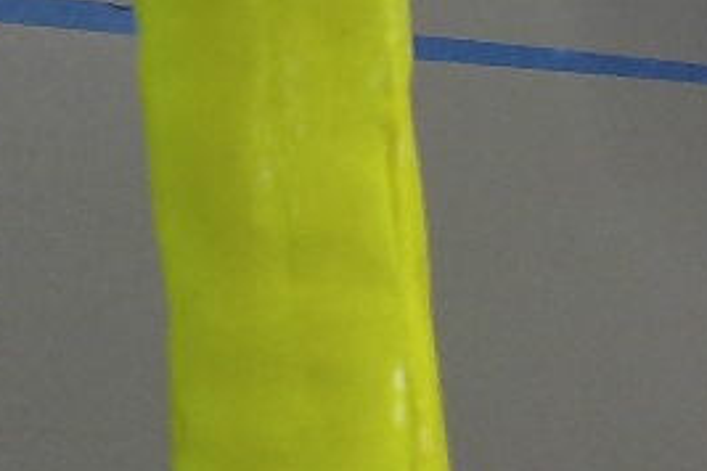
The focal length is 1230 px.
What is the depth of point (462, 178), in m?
0.471
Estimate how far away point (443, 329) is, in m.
0.446
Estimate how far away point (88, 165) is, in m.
0.371
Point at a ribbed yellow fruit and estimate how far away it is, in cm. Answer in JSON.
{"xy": [308, 448], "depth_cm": 13.8}
